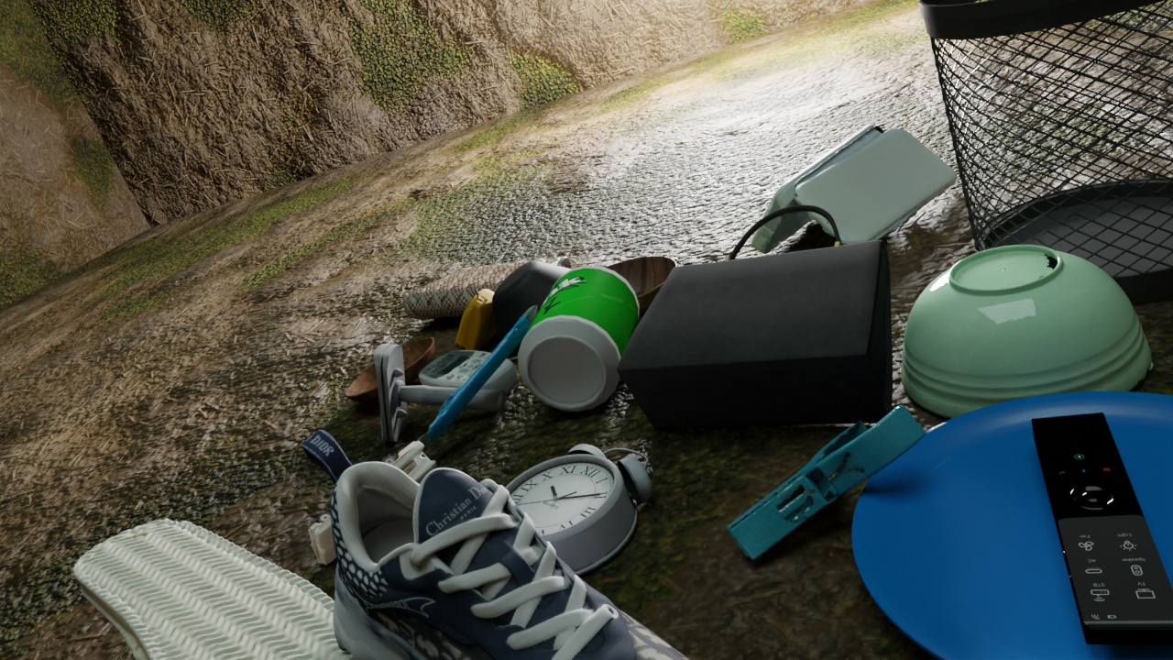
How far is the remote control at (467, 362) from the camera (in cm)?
82.0
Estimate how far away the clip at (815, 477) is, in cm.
50.0
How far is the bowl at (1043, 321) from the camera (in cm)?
55.5
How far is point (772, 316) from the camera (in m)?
0.603
